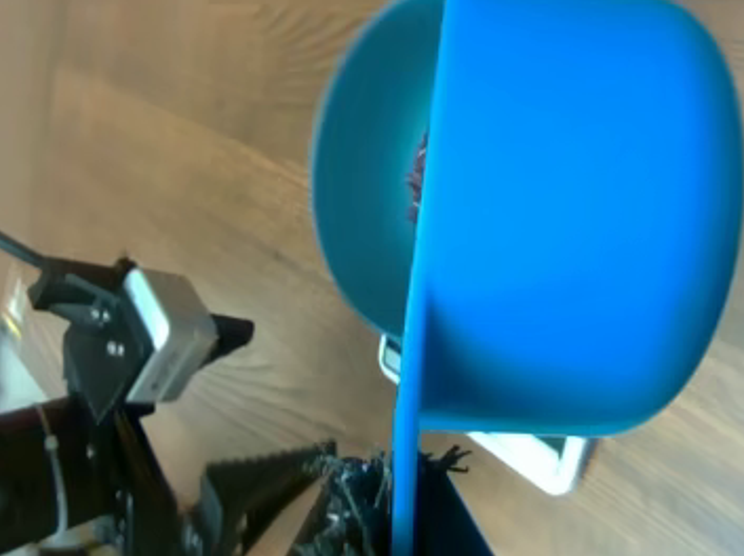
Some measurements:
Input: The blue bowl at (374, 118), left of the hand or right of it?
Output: left
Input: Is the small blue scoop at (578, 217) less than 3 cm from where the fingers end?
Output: no
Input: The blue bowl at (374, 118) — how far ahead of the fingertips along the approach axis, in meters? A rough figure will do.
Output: 0.30 m
